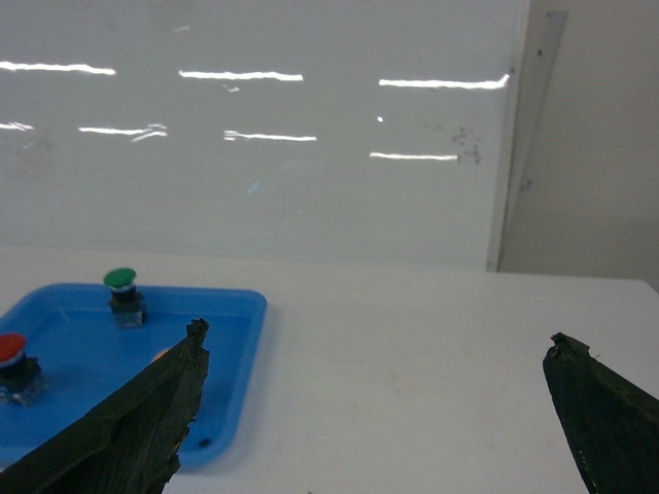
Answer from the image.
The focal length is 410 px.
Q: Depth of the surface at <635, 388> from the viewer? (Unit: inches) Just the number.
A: 3.1
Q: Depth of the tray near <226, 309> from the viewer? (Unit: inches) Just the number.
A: 22.2
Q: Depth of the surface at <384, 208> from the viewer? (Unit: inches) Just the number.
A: 27.5
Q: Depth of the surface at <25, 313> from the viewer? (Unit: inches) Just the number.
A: 20.8
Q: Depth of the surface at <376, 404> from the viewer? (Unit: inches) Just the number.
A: 18.0
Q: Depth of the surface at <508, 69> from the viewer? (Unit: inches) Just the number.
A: 25.0
